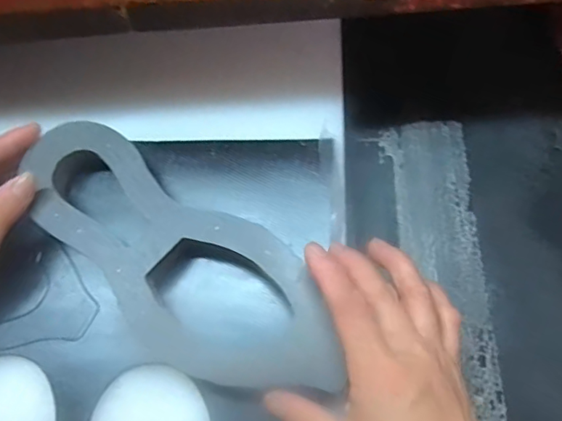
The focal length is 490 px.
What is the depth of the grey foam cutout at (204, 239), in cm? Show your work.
Endpoints: (20, 168), (347, 381)
True size ≈ 23.9 cm
Size in the image = sqrt((347 - 20)^2 + (381 - 168)^2) = 390 px
Depth = focal length * true size / size in the image = 490 * 23.9 / 390 = 30.0 cm
